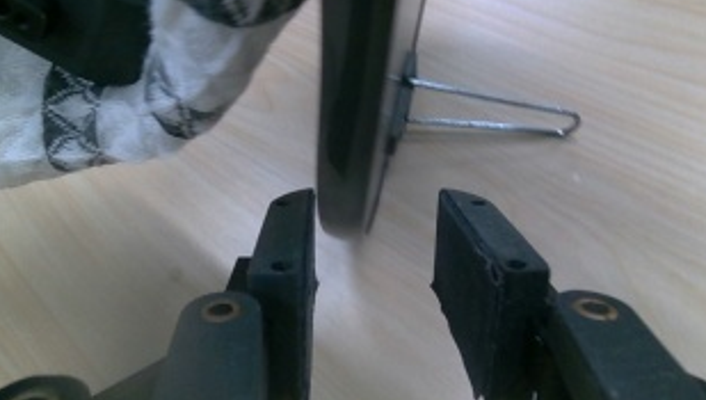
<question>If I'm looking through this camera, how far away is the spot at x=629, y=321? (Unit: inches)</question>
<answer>2.7in.</answer>
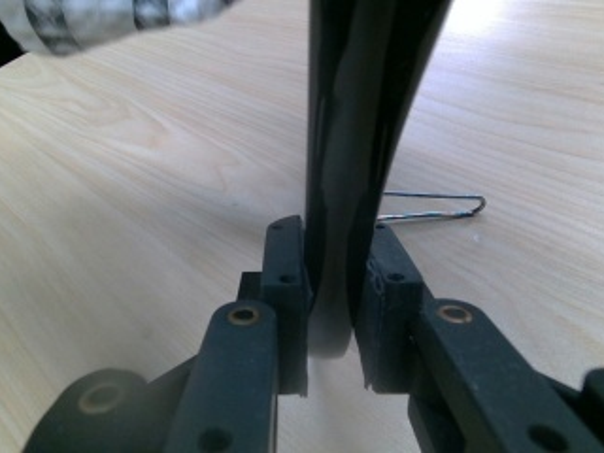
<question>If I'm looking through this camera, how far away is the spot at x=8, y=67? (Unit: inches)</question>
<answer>16.7in.</answer>
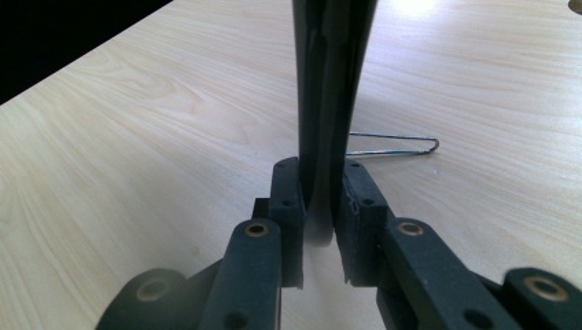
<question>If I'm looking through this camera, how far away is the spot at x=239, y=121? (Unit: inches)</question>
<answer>10.4in.</answer>
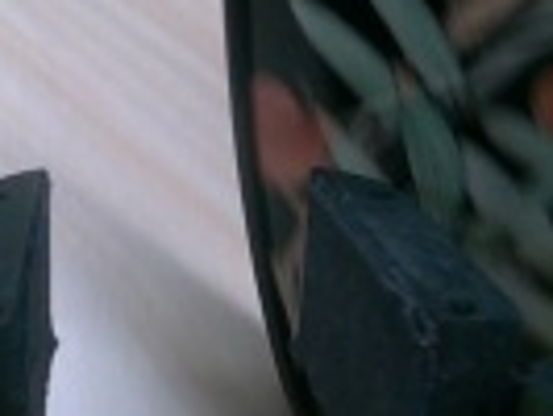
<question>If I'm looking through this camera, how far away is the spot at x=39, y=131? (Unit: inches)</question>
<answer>6.5in.</answer>
